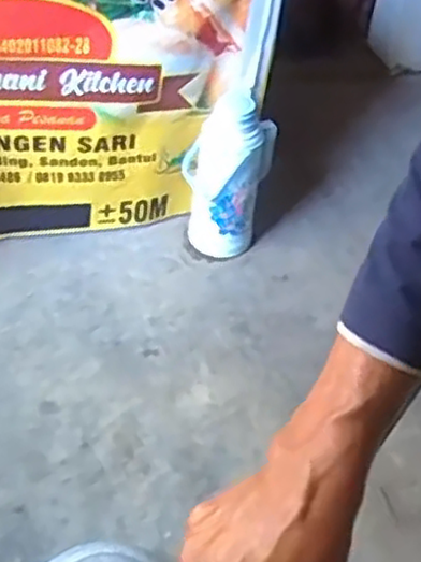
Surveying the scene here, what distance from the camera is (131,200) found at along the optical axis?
5.336 feet

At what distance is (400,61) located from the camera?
2216 millimetres

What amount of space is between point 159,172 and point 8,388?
0.524 m

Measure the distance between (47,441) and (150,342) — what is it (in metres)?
0.281

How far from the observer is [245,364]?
146.4cm

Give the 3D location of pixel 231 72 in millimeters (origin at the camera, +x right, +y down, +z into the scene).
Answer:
(40, -404, 1448)

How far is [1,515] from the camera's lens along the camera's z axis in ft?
3.952

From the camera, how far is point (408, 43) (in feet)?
7.166

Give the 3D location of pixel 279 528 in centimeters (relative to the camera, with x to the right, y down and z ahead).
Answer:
(3.4, 11.8, 39.1)

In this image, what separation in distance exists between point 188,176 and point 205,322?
296 millimetres

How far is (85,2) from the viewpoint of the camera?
1.274m

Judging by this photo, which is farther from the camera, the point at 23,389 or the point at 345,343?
the point at 23,389

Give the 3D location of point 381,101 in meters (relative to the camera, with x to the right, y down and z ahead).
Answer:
(0.514, -0.538, 2.237)

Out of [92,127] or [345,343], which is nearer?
[345,343]

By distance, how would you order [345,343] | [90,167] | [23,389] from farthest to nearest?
[90,167]
[23,389]
[345,343]

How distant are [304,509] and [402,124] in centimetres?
186.1

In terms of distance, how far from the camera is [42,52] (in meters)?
1.341

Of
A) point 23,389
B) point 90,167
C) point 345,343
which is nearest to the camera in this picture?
point 345,343

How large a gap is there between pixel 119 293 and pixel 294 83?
3.204 ft

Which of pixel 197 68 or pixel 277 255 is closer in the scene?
pixel 197 68

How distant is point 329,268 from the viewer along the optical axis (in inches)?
64.22

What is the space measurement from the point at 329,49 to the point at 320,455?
2013mm

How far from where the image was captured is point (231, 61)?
143.6 centimetres
